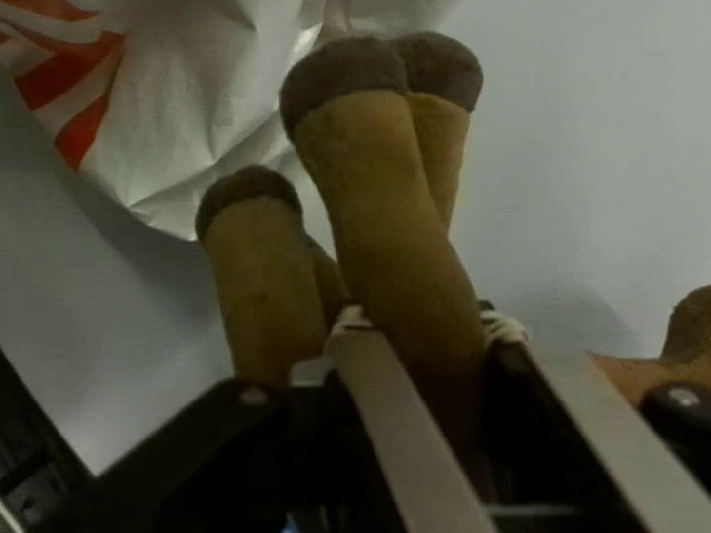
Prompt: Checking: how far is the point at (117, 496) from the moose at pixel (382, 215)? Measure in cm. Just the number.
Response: 8.0

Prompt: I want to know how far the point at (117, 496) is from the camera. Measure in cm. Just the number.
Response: 8.9

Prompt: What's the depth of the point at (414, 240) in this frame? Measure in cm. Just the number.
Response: 14.8

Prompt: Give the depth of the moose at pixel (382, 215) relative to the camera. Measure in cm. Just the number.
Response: 14.8

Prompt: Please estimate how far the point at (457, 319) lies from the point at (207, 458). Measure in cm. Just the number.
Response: 6.6

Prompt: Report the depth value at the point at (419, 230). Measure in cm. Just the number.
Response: 14.8

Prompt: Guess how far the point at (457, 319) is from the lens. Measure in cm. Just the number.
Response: 14.8

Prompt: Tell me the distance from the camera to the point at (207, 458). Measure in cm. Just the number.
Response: 9.9

